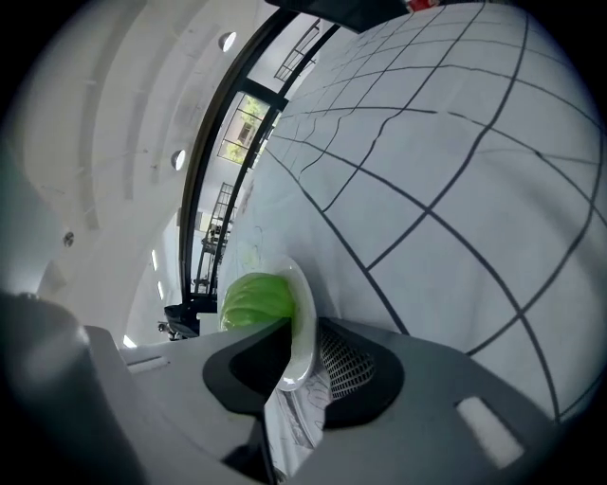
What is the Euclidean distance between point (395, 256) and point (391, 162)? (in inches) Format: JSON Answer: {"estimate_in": 2.5}
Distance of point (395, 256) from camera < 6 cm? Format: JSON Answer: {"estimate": false}
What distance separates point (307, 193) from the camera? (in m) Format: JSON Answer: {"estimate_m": 0.160}
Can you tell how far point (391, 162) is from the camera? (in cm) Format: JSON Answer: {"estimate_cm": 8.2}
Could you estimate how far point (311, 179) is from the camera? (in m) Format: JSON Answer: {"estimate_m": 0.161}
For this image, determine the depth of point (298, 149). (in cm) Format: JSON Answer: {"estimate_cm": 21.4}
